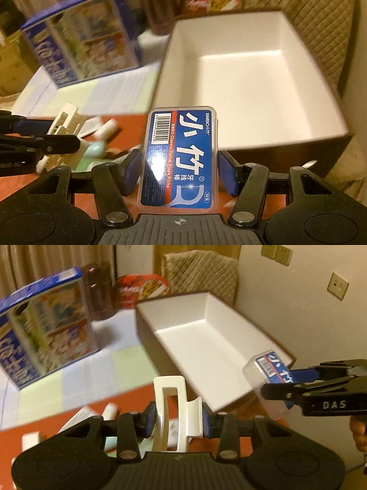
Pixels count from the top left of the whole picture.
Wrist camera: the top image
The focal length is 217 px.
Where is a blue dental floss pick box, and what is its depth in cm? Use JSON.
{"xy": [180, 157], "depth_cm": 12.7}
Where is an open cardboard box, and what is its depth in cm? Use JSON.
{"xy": [252, 82], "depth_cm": 42.9}
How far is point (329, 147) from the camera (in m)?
0.192
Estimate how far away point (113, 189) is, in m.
0.072
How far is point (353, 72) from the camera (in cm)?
68.2
